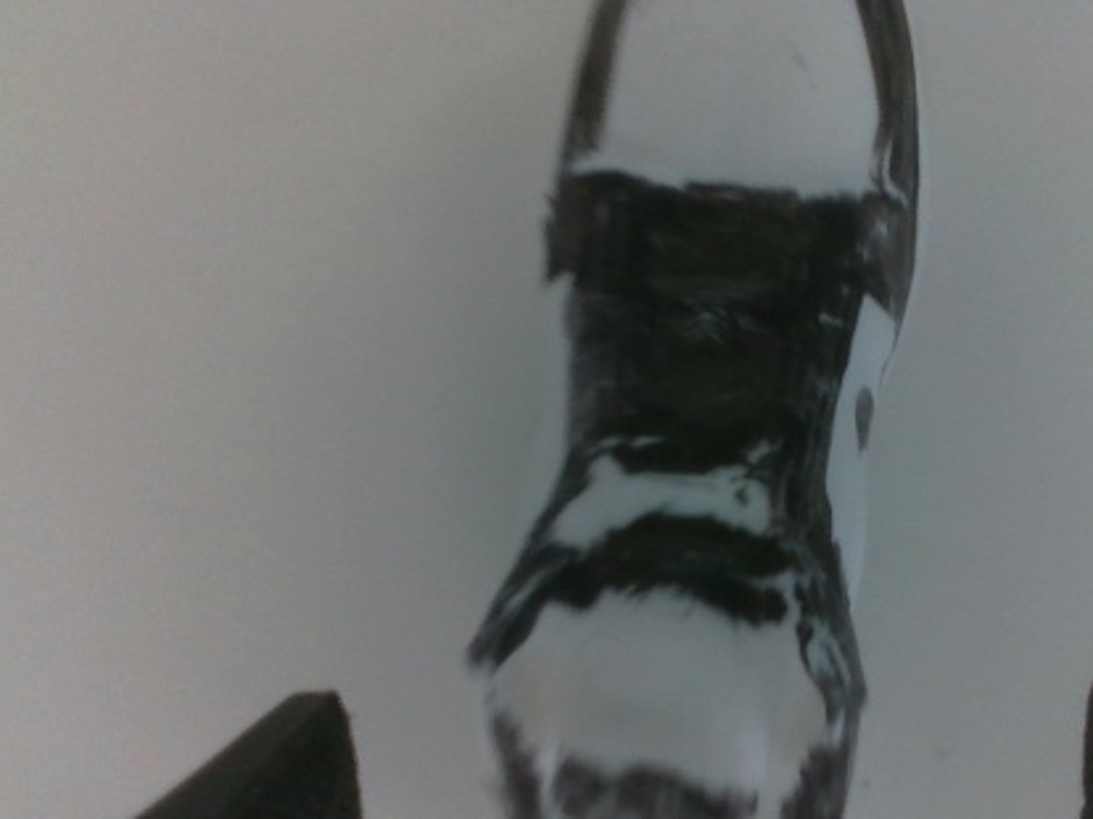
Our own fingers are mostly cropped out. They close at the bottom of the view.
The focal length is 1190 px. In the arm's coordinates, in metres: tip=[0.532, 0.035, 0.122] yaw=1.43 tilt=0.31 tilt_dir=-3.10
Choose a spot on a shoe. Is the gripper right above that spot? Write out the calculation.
Shoe: pixel (703, 495)
Where the gripper would land: (734, 716)
Gap right in the picture ≈ -0.004 m
Gap up in the picture ≈ 0.026 m
Picture right, in the arm's axes = (cos(yaw), sin(yaw)) = (cos(1.43), sin(1.43)) = (0.140, 0.990)
Picture up, in the arm's axes = (-sin(yaw), cos(yaw)) = (-0.990, 0.140)
Move = gap right * picture right + gap up * picture up = -0.004 * (0.140, 0.990) + 0.026 * (-0.990, 0.140) = (-0.026, 0.000) m
Target = tip + move = (0.532, 0.035) + (-0.026, 0.000) = (0.506, 0.035) m
Length of the move = sqrt((-0.026)^2 + 0.000^2) = 0.026 m
Lined up (within 0.02 m)? 0.026 >= 0.02, so no
